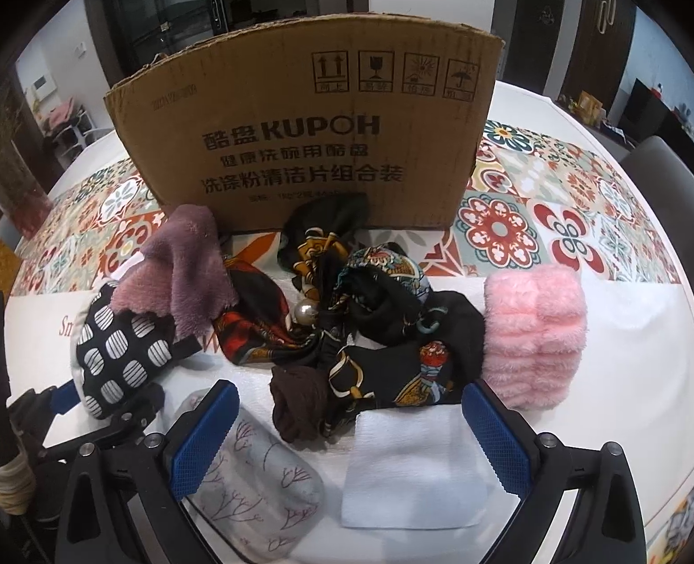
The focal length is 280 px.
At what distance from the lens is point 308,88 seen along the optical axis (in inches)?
4.50

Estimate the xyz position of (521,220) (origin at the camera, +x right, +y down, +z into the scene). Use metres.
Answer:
(0.164, -0.061, 0.219)

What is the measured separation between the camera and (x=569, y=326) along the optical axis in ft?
0.309

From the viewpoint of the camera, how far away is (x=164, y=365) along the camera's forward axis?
0.154 metres

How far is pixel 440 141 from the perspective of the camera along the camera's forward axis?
0.458 feet

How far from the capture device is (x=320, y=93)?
11.7cm

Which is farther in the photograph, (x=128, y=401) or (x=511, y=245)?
(x=511, y=245)

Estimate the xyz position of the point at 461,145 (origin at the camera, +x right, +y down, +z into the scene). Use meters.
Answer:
(0.067, -0.082, 0.140)

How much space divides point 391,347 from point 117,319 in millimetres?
184

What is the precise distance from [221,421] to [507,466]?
4.08 inches

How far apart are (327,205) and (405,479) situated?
170 millimetres

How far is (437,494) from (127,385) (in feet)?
0.686

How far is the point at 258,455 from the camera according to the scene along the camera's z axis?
0.352 ft

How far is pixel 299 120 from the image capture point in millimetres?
132

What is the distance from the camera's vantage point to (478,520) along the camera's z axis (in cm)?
10.2

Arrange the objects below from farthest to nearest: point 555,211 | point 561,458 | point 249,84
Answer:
point 555,211, point 249,84, point 561,458

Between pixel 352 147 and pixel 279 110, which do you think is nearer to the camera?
pixel 279 110
